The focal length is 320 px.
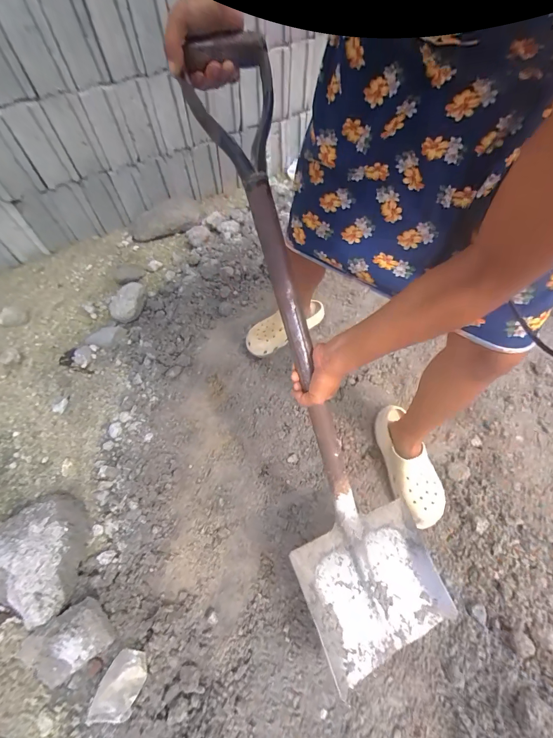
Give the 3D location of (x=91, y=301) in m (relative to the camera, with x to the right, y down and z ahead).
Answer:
(-0.600, -0.217, 1.046)

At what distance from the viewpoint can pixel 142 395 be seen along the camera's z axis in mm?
841

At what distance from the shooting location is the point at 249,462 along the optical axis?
2.605 ft

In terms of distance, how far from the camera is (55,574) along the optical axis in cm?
60.9

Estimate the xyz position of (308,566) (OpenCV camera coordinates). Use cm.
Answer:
(5.5, 33.7, 55.1)

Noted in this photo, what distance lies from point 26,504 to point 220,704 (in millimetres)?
567

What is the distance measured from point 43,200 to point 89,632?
1.19m

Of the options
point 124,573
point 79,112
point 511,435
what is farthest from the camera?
point 79,112

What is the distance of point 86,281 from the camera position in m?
1.11

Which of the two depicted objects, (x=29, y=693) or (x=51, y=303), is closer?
(x=29, y=693)

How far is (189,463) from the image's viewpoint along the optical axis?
0.80m

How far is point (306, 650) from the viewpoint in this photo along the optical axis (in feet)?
1.96

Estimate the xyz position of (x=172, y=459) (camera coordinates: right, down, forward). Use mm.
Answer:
(-254, 221, 786)

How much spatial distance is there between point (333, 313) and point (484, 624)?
32.00 inches

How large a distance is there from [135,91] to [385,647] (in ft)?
4.92

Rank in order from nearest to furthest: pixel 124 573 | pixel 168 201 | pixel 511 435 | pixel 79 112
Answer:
pixel 124 573, pixel 511 435, pixel 79 112, pixel 168 201

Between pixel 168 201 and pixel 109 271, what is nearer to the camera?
pixel 109 271

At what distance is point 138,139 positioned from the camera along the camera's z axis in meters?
1.07

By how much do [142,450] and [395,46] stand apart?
81.0cm

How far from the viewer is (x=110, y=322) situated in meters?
0.99

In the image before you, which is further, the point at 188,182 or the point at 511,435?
the point at 188,182

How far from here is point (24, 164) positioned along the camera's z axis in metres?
0.95

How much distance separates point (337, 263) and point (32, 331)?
3.177 ft
